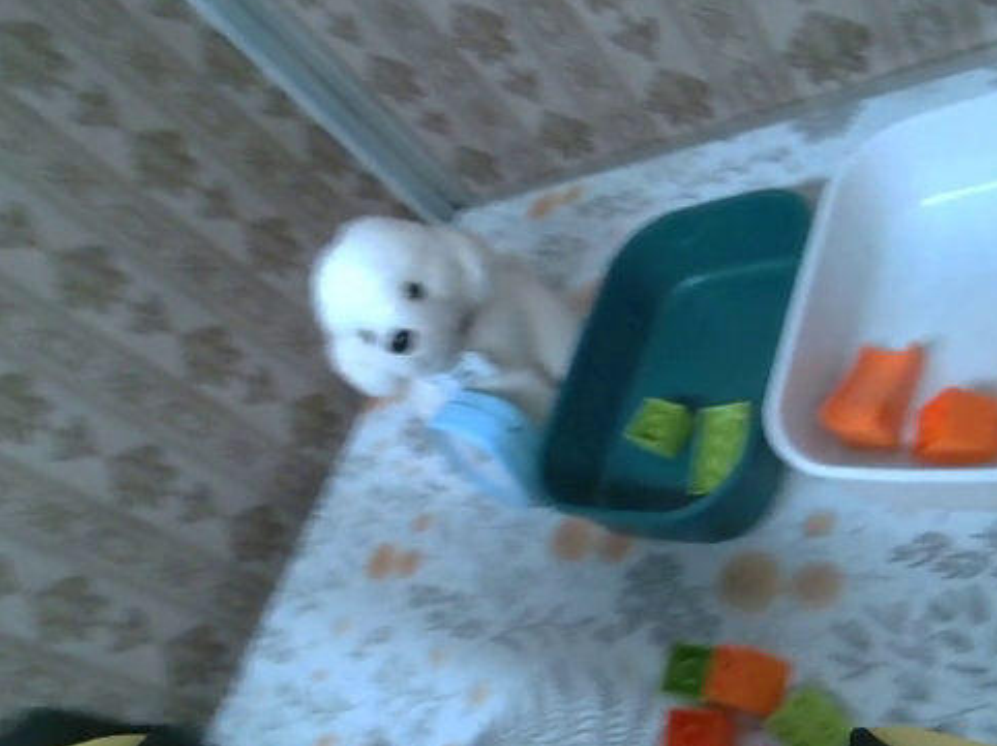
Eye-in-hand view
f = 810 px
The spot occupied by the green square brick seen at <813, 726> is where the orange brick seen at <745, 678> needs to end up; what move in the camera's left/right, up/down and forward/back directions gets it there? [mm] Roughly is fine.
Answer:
Right: 25 mm, down: 16 mm, back: 29 mm
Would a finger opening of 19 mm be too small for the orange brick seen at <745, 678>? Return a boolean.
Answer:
True
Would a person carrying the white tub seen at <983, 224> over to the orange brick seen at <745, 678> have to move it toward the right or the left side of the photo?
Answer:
Left
